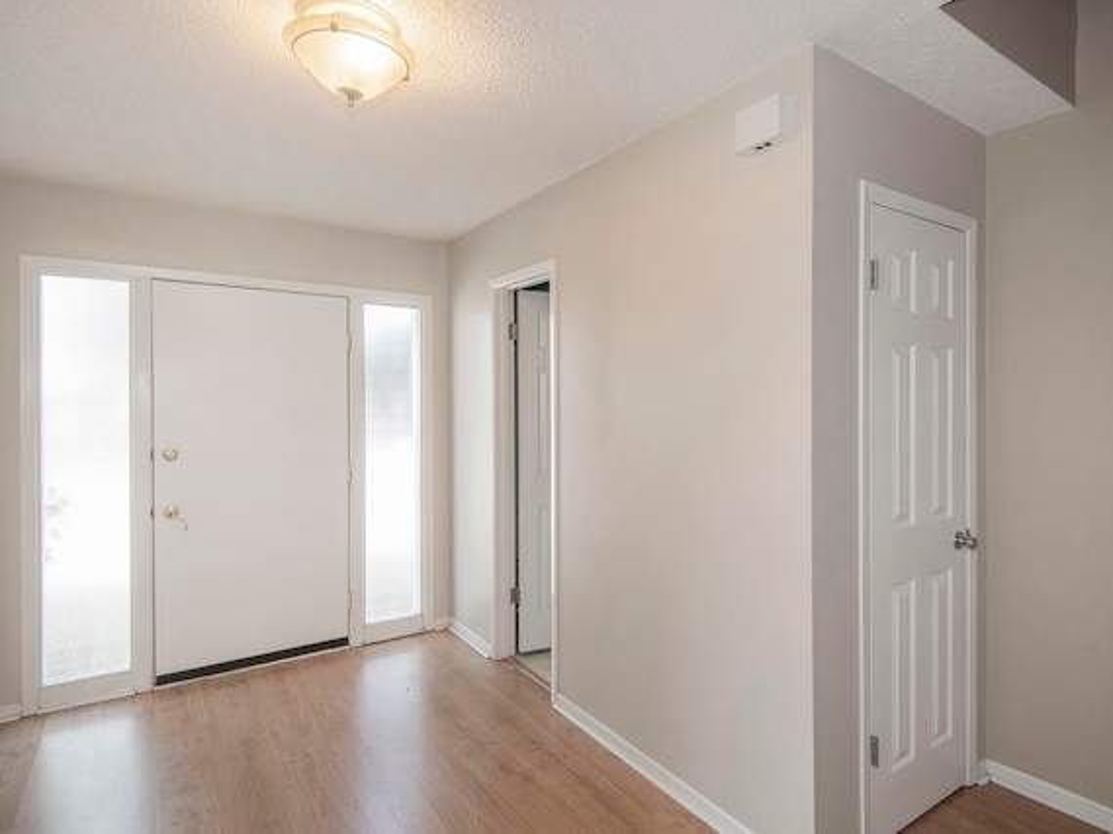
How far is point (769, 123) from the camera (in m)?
1.95
